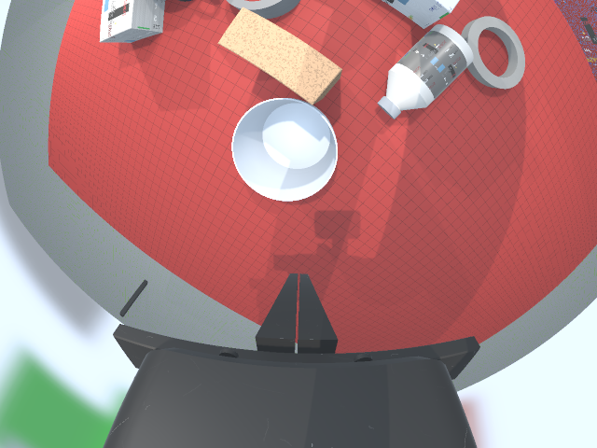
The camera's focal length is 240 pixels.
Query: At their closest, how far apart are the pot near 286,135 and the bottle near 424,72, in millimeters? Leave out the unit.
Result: 66
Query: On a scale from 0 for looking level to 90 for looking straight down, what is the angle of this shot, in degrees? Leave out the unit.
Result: 57
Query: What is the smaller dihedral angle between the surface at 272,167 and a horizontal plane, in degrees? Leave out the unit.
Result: 82
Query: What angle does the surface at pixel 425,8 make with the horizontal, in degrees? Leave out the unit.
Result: 90
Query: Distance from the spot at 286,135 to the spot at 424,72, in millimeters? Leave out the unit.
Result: 207
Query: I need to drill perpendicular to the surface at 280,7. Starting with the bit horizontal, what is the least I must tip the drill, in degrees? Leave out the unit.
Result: 1
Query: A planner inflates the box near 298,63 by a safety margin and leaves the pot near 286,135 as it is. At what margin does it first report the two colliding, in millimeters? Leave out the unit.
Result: 7
